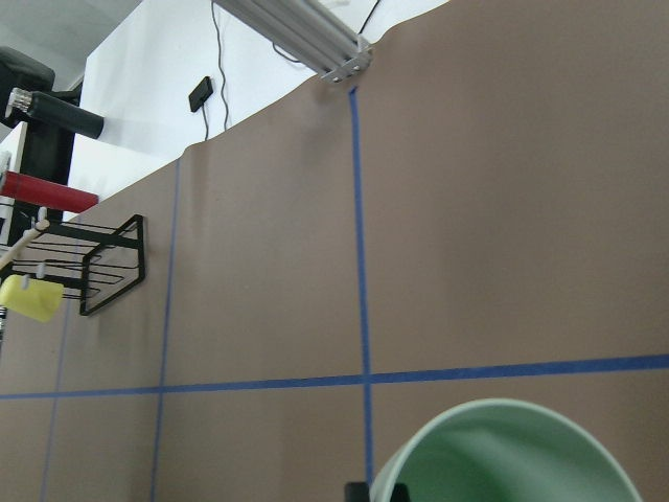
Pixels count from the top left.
By how much does the camera's distance to the surface at <22, 277> exceed its distance to the surface at <226, 273> (cm)? Number only.
=> 18.6
Find the depth of the surface at <414, 297>. Use cm. Number only.
=> 49.0
How far do you reckon the surface at <313, 153> is from the surface at <280, 204> (cm)? Number only.
=> 8.1
Of the surface at <3, 345> and the surface at <206, 274>, which has the smaller depth?
=> surface at <206, 274>
Report the depth value at the surface at <313, 153>. Use cm. Number only.
=> 62.7
